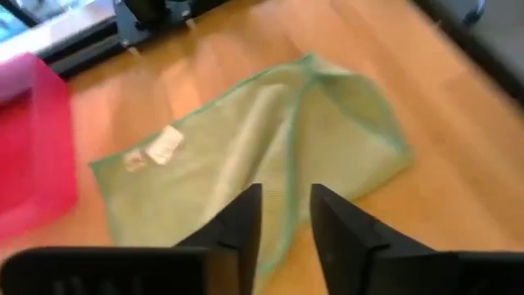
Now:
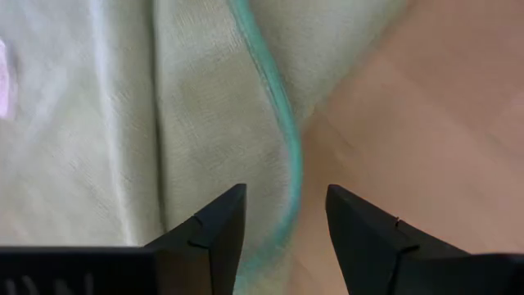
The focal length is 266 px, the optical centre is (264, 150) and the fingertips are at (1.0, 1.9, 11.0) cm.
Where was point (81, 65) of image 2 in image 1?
[214, 162]
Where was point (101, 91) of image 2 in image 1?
[221, 179]
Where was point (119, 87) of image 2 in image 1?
[229, 181]
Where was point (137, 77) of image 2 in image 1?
[240, 178]
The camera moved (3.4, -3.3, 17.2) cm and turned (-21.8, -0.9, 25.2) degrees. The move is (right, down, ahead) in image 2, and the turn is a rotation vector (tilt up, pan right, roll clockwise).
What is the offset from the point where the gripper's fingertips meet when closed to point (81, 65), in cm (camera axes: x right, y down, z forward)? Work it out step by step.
In image 1: (214, 162)
Lens distortion: small
Without the rotation = (214, 162) rotated by (21.8, 0.9, -25.2) degrees = (204, 82)
Parallax in x = 204 - 81 = 123 px
Pixels from centre = 204 - 264 = -60 px
Depth = (focal length × move right - pixels from centre × move ahead) / parallax = (266 × 3.4 - (-60) × 17.2) / 123 = (904.4 - (-1032)) / 123 = 1936.4 / 123 = 15.7 cm
Right of the camera ≈ -11.0 cm
Down from the camera ≈ -5.1 cm
From the fingertips = (right, down, depth) - fingertips = (-11.0, -5.1, 15.7) - (1.0, 1.9, 11.0) = (-12.0, -7.0, 4.7) cm
Between the fingers? no
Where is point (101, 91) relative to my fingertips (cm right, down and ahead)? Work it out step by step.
In image 1: (221, 179)
Lens distortion: small
Without the rotation = (221, 179) rotated by (21.8, 0.9, -25.2) degrees = (219, 95)
Parallax in x = 219 - 101 = 118 px
Pixels from centre = 219 - 264 = -45 px
Depth = (focal length × move right - pixels from centre × move ahead) / parallax = (266 × 3.4 - (-45) × 17.2) / 118 = (904.4 - (-774)) / 118 = 1678.4 / 118 = 14.2 cm
Right of the camera = (x - centre x) × depth / focal length = (101 - 264) × 14.2 / 266 = -8.7 cm
Down from the camera = (y - centre y) × depth / focal length = (91 - 150) × 14.2 / 266 = -3.1 cm
From the fingertips = (right, down, depth) - fingertips = (-8.7, -3.1, 14.2) - (1.0, 1.9, 11.0) = (-9.7, -5.0, 3.2) cm
Between the fingers? no
